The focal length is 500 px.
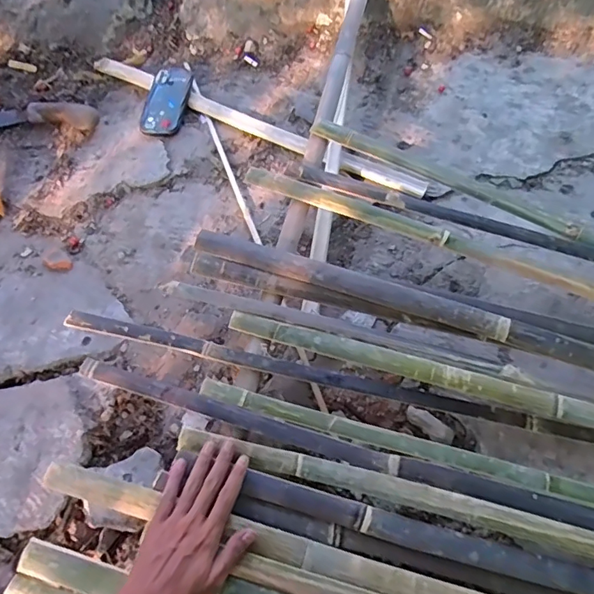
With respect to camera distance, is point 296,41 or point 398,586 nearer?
point 398,586

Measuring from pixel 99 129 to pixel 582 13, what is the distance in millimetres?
1069

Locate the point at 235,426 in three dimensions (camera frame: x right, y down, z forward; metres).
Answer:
(-0.080, 0.167, 0.642)

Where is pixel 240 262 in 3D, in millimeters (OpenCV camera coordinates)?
(-84, -52, 738)

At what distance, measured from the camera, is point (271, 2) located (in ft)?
3.670

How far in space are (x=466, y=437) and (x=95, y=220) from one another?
2.393 feet

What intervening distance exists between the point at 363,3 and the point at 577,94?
47.1 centimetres

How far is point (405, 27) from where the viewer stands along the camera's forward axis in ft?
3.671

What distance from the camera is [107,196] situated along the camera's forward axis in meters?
0.934

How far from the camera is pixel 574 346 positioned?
0.655m

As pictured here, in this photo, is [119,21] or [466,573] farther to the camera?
[119,21]

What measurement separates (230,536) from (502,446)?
374 millimetres

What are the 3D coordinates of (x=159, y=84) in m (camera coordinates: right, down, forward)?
(-0.288, -0.446, 1.044)

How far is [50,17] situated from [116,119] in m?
0.340

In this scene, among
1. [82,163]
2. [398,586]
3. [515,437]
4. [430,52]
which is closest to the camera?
[398,586]

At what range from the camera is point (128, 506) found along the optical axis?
1.932ft

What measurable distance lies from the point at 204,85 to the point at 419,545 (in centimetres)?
96.3

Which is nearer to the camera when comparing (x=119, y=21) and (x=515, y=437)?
(x=515, y=437)

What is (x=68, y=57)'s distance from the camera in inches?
44.40

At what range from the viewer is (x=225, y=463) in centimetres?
59.9

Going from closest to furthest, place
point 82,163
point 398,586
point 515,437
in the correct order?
point 398,586 → point 515,437 → point 82,163

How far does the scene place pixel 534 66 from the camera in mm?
1052

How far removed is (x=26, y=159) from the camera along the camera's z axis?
3.282ft
